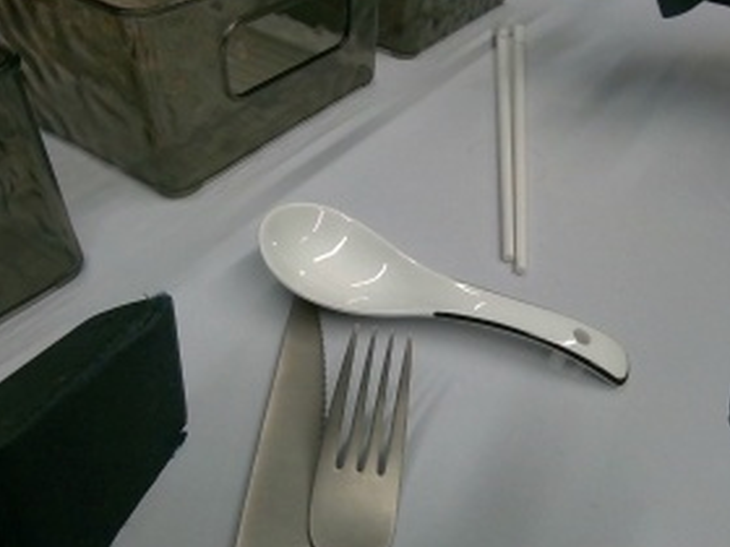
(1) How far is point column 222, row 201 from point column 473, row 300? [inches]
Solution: Around 4.6 in.
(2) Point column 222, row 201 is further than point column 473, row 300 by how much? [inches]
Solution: Around 1.8 in.
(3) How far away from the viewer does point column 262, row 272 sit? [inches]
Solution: Around 8.5 in.
